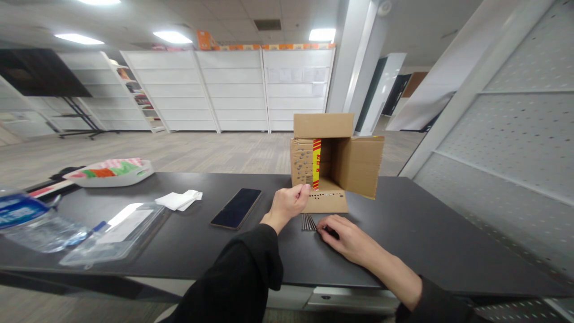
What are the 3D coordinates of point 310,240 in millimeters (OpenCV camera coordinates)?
(55, 232, 322)

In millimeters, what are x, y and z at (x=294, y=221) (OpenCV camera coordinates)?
(20, 199, 366)

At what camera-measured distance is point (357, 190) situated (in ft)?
1.22

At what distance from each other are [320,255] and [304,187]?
185mm

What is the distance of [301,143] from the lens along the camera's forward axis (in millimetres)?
368

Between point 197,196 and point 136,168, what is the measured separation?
0.33m

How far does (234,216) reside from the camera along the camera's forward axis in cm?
36.7

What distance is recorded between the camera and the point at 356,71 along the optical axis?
92.99 inches

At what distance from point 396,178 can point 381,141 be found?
1.249 ft

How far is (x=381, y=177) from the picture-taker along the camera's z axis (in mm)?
607

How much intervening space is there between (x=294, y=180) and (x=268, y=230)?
18.0cm

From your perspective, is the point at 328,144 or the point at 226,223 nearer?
the point at 226,223

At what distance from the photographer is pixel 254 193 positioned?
0.45 m

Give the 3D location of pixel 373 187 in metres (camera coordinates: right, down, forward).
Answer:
(0.211, 0.076, 0.342)

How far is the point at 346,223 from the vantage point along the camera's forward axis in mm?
286

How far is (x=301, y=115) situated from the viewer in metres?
0.35

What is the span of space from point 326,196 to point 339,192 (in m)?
0.04

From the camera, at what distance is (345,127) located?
1.147ft

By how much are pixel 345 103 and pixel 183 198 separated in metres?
3.18
